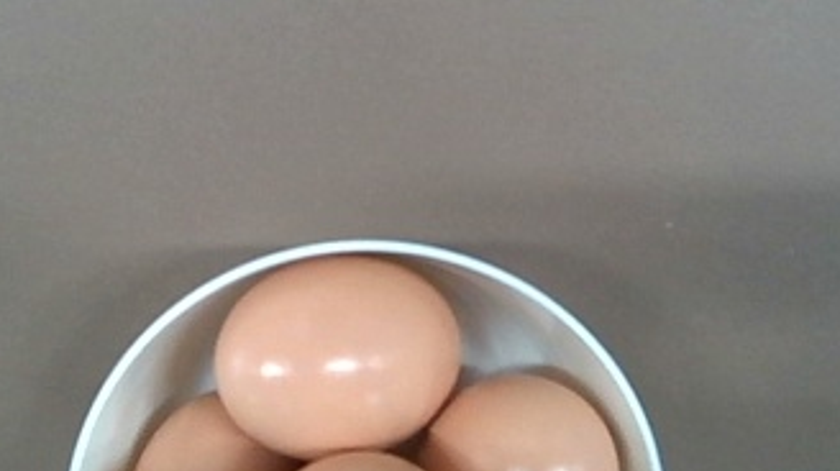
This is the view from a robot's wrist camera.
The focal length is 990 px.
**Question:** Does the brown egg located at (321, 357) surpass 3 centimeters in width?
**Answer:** yep

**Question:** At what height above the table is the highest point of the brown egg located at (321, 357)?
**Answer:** about 5 centimeters

